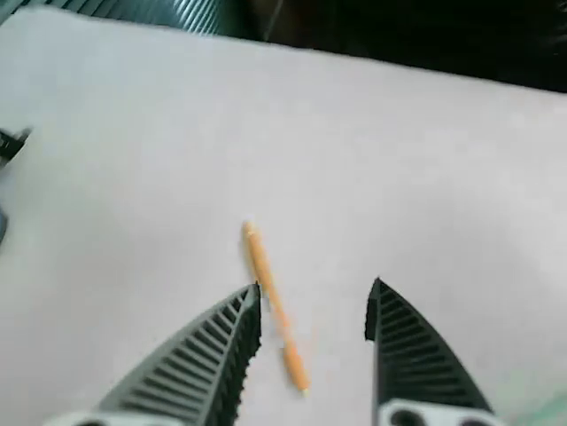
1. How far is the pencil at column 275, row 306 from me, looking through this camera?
31.9 cm.
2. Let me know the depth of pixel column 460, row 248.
33.4 cm.
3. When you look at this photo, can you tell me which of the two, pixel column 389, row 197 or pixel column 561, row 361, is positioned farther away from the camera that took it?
Pixel column 389, row 197.
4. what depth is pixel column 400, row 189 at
36.3 cm.
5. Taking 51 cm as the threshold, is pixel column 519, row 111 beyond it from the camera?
Nope.
